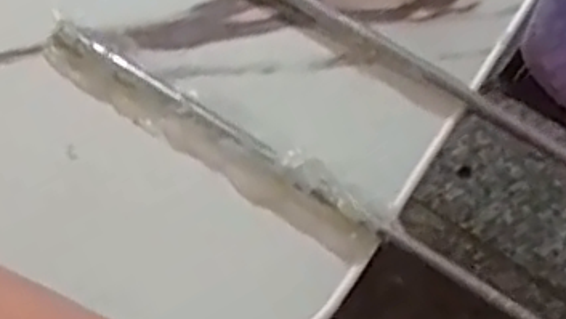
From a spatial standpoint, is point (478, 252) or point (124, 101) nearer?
point (124, 101)

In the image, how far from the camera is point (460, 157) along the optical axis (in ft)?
3.551

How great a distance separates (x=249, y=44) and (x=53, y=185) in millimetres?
73

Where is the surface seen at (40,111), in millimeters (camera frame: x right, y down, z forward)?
(-73, -14, 281)

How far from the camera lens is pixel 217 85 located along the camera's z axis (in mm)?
286

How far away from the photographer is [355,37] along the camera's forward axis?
0.290 m

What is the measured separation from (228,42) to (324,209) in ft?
0.203

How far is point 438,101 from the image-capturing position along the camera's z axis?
0.933ft

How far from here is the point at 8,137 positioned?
0.279m

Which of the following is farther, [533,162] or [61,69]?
[533,162]

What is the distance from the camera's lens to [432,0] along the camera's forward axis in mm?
299

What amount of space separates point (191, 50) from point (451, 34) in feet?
0.264

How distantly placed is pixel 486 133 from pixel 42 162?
2.827ft

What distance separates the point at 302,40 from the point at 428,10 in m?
0.041

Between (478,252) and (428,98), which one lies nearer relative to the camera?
(428,98)

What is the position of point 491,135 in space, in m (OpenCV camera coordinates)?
(0.235, -0.027, 1.082)

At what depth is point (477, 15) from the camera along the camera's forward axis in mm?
298

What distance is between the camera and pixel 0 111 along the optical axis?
28.2 cm

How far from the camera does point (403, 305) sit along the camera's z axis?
100.7 cm

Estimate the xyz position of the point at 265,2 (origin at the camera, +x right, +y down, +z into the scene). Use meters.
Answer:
(-0.006, -0.049, 0.297)

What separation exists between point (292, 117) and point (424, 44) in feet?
0.156
